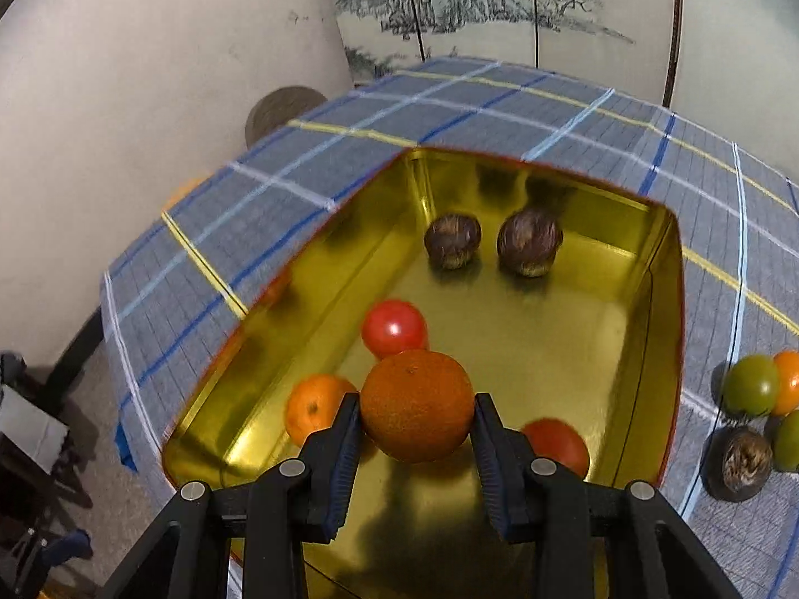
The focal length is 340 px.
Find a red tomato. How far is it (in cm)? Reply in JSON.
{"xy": [394, 328], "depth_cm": 15.7}
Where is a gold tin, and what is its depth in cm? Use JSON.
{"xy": [613, 338], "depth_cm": 16.4}
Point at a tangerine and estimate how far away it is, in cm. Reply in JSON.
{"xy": [417, 405], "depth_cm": 10.3}
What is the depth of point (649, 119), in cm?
31.1
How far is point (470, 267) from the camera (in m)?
0.207
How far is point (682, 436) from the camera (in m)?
0.125
